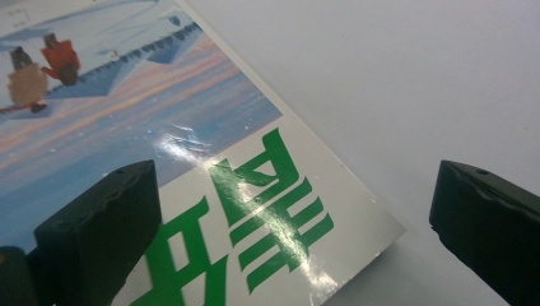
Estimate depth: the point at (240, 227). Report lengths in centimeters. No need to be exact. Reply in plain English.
The distance from the camera to the point at (240, 227) comes out to 11 centimetres.
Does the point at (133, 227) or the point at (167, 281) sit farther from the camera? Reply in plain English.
Between the point at (133, 227) and the point at (167, 281), the one lying at greater depth is the point at (167, 281).
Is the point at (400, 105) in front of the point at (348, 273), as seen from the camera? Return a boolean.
false
